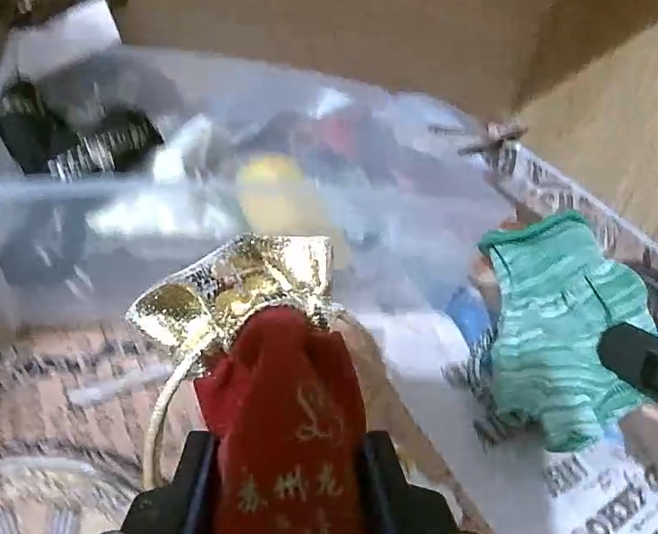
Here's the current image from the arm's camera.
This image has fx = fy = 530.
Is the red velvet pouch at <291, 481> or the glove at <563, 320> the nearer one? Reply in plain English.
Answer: Pretty sure it's the red velvet pouch.
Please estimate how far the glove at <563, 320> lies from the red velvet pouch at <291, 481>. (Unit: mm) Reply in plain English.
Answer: Roughly 146 millimetres in a straight line.
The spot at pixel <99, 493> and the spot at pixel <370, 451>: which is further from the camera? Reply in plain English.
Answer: Probably the spot at pixel <99, 493>.
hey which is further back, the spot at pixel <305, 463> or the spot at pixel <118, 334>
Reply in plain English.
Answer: The spot at pixel <118, 334> is farther.
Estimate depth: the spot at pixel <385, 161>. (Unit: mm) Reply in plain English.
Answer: Somewhere near 359 millimetres.
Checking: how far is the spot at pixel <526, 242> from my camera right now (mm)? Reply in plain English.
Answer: The camera is 220 millimetres from the spot at pixel <526, 242>.
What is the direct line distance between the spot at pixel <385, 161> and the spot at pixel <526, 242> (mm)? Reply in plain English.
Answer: Around 159 millimetres.
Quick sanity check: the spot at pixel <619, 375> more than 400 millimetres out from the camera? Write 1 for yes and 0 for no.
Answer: 0
